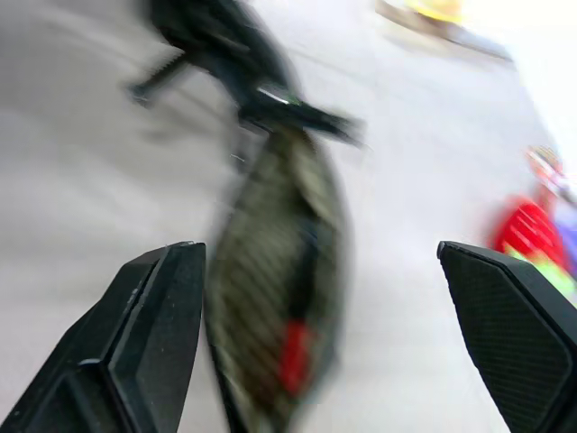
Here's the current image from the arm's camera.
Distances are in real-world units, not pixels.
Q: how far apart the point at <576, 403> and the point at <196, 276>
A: about 7.9 centimeters
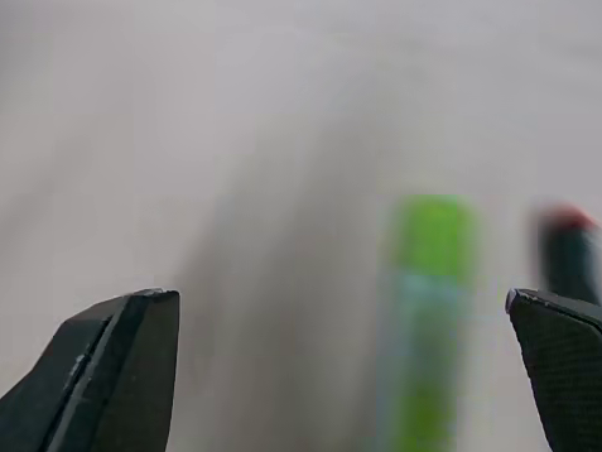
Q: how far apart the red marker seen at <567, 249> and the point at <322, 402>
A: about 11.7 centimeters
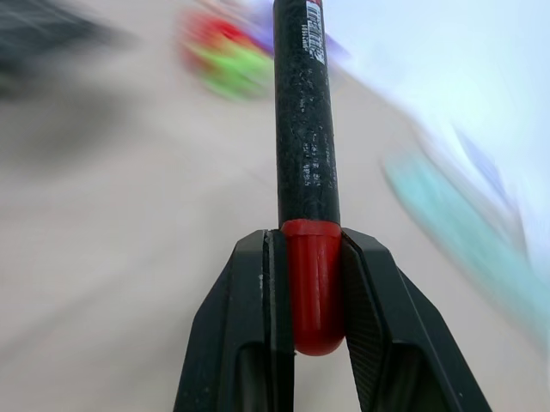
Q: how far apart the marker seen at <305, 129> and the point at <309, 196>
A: about 2.2 centimeters
